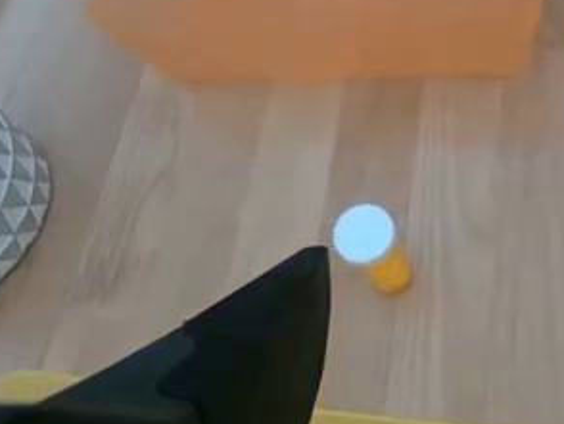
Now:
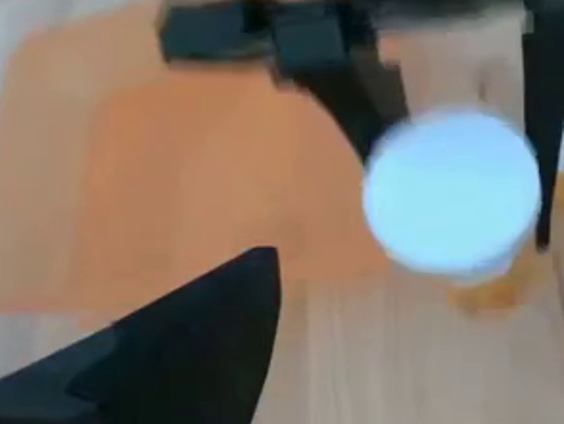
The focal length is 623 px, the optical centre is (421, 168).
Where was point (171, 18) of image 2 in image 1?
out of view
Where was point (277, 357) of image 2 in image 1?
[385, 139]
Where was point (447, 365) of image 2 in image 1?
[560, 164]
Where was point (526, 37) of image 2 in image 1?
out of view
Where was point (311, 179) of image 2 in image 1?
out of view
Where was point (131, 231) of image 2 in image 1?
[246, 15]
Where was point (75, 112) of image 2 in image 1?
out of view
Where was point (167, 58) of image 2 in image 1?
out of view
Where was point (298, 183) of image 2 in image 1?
out of view
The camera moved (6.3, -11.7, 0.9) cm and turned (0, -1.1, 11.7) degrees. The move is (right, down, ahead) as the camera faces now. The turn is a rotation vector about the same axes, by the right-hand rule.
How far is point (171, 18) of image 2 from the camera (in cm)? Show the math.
Match in image 1: out of view, so can't triangulate
Depth by eye ≈ 18.9 cm
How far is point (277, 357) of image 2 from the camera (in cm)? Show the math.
Match in image 1: (385, 139)
Lens distortion: small
With the camera's turn undone = (385, 139) rotated by (0, 1.1, -11.7) degrees = (392, 146)
Shift in y = 146 − 357 = -211 px
Pixels from centre = 146 − 168 = -22 px
Depth = (focal length × move down − pixels from centre × move ahead) ÷ shift = (623 × (-11.7) − (-22) × 0.9) ÷ (-211) = (-7289.1 − (-19.8)) ÷ (-211) = -7269.3 ÷ (-211) = 34.5 cm
